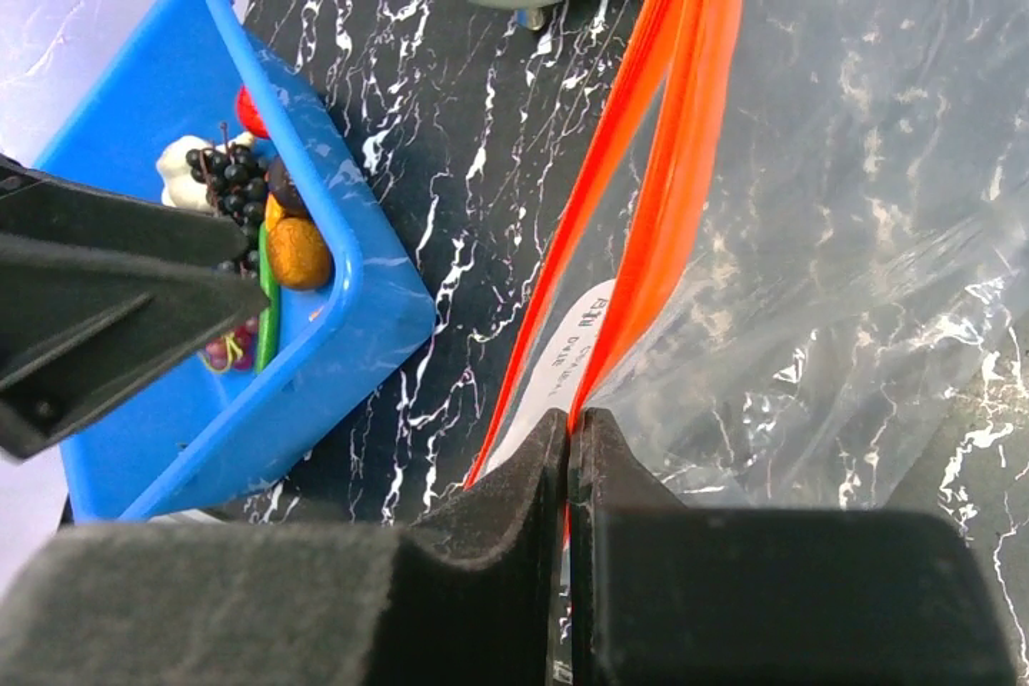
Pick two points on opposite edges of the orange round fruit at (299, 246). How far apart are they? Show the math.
Physical size ≈ 6.0 cm
Endpoints: (299, 219), (299, 289)
Size in the image = 289 − 219 = 70 px
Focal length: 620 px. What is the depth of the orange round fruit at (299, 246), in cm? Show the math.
Distance = focal length × physical size ÷ size in the image = 620 × 6.0 ÷ 70 = 53.1 cm
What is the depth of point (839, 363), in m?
0.364
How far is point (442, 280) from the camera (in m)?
0.503
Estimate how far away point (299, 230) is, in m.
0.525
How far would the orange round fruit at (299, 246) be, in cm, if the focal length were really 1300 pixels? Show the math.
Distance = focal length × physical size ÷ size in the image = 1300 × 6.0 ÷ 70 = 111.4 cm
